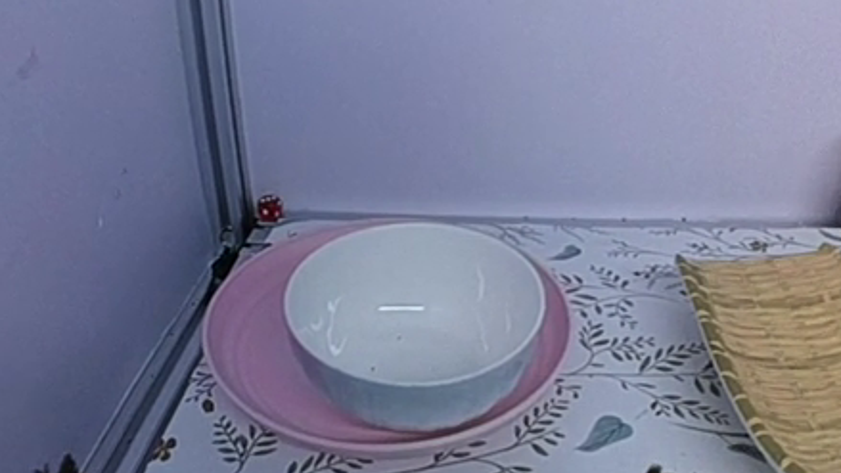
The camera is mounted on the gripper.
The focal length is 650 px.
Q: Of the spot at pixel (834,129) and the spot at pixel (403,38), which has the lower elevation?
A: the spot at pixel (834,129)
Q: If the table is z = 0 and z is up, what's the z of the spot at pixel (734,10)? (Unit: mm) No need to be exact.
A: roughly 160 mm
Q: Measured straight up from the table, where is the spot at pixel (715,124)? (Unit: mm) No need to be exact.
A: roughly 69 mm
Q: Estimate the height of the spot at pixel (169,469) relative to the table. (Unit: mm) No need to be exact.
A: roughly 0 mm
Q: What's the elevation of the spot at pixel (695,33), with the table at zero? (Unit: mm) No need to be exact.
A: roughly 139 mm
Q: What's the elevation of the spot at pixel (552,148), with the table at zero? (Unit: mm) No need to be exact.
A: roughly 45 mm
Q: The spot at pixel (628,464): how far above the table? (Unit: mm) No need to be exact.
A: roughly 0 mm
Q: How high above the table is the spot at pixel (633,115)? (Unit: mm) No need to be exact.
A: roughly 74 mm
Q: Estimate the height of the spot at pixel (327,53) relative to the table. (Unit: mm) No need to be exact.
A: roughly 119 mm
